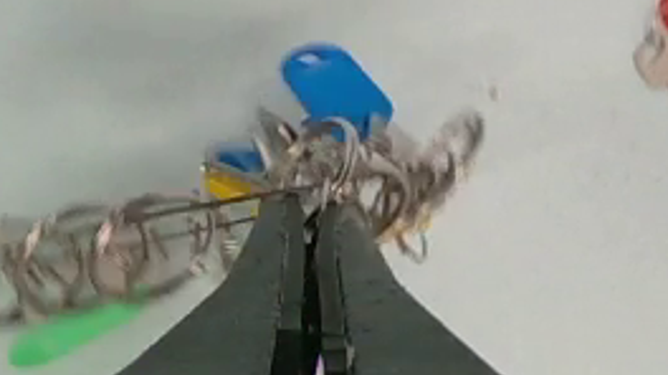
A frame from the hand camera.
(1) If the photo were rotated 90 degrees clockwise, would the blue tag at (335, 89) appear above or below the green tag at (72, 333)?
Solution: below
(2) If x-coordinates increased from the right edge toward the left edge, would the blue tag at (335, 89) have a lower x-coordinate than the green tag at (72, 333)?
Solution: yes
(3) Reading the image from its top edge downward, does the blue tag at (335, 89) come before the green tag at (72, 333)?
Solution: yes
